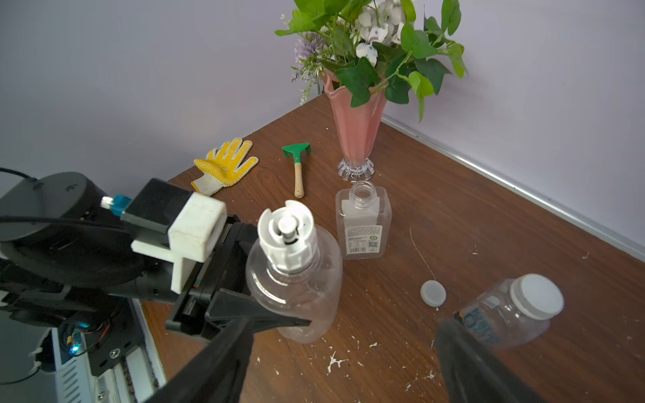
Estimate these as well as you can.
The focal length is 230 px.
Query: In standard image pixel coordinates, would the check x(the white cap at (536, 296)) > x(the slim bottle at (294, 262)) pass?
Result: Yes
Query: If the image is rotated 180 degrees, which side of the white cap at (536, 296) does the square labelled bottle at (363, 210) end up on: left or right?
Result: Right
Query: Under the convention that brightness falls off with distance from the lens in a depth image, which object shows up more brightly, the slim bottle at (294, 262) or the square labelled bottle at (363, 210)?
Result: The slim bottle
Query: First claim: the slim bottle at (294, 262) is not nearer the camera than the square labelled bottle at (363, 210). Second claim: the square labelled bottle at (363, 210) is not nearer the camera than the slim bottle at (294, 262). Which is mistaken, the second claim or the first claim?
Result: The first claim
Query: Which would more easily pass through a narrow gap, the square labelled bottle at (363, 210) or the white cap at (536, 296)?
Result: The white cap
